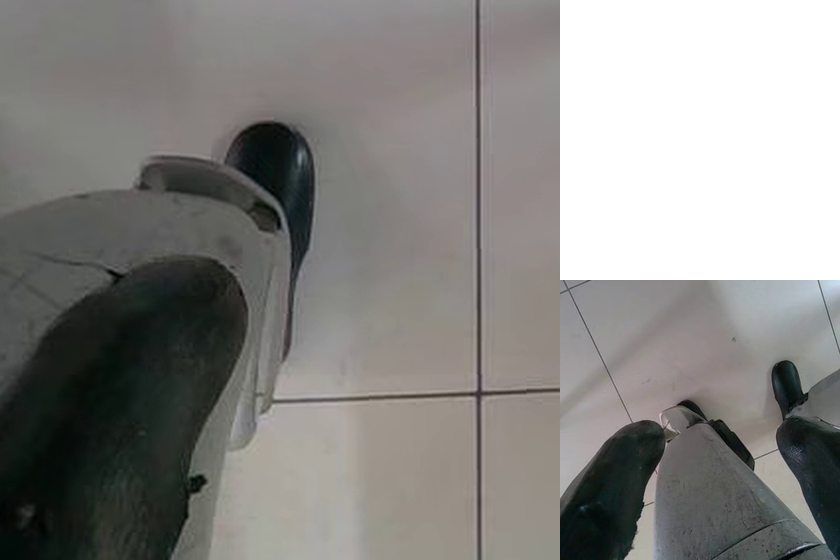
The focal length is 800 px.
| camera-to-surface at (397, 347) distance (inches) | 24.7 |
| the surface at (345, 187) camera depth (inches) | 23.6 |
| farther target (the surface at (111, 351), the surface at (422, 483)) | surface at (422, 483) |
